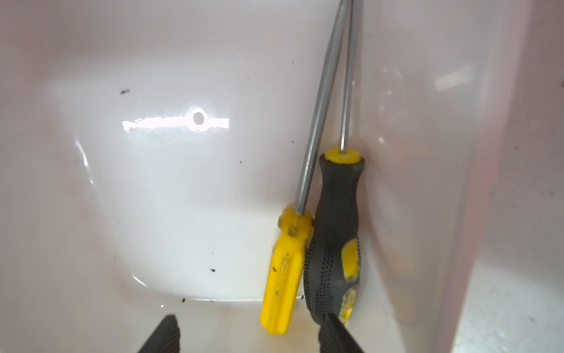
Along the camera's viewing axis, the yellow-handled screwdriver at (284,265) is 5.4 in out.
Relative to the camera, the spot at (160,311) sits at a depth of 6.3 in.
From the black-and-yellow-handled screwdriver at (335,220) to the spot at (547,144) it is 3.3 in.
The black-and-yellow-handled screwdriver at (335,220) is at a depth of 5.1 in.
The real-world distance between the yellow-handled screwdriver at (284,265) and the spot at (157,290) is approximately 3.1 in.
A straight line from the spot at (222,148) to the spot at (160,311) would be 3.8 in long.
